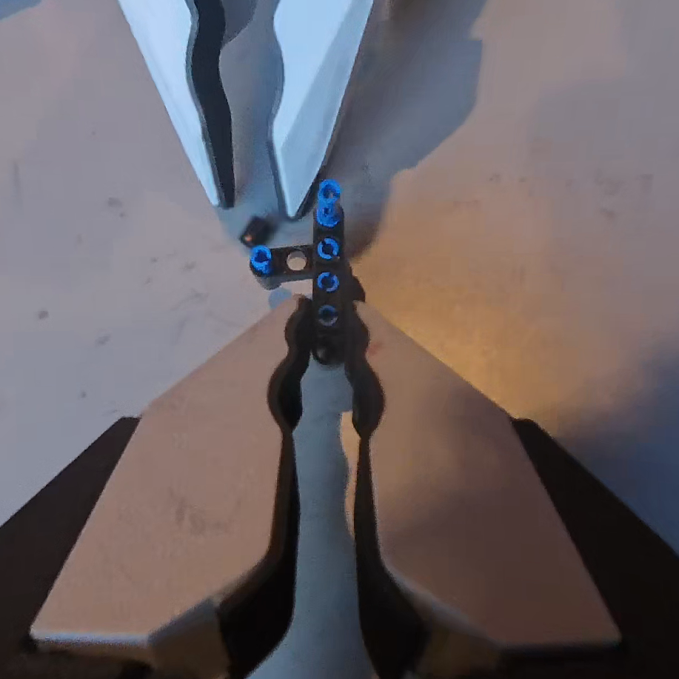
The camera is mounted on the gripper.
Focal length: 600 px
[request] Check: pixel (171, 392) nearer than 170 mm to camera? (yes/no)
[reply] Yes
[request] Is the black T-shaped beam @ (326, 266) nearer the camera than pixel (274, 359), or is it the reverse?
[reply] pixel (274, 359)
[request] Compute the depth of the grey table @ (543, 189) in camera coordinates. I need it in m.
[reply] 0.169
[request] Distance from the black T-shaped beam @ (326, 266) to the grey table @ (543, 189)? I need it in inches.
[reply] 2.7
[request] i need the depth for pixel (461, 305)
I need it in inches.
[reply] 6.4
